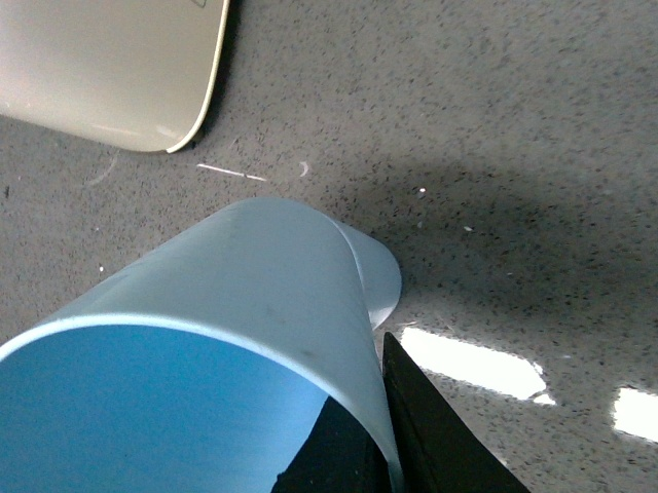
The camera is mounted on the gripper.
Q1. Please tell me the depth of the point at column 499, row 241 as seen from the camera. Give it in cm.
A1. ~21.4 cm

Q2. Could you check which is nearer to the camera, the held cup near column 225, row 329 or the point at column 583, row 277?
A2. The held cup near column 225, row 329

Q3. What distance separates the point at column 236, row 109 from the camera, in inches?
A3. ~11.8 in

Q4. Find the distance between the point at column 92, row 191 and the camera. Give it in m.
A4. ~0.373 m

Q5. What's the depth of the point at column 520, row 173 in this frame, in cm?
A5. ~21.0 cm

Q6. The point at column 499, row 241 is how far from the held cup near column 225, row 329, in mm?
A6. ~185 mm

